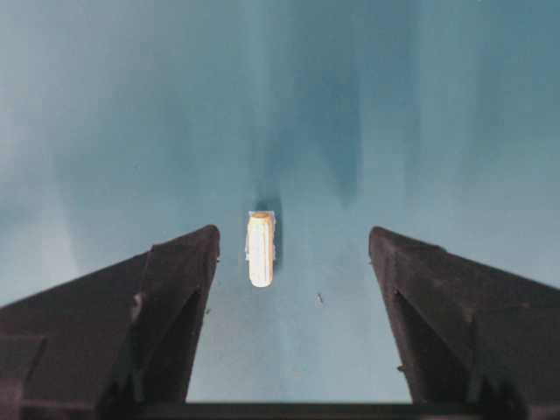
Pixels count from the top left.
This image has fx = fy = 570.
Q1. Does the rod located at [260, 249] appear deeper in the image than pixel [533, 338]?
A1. yes

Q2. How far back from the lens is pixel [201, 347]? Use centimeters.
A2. approximately 20.4 centimeters

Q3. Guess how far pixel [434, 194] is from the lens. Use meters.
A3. approximately 0.184 meters

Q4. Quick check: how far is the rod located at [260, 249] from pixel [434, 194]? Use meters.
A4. approximately 0.059 meters

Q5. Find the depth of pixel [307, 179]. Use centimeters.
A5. approximately 18.3 centimeters

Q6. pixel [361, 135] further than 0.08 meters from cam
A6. yes

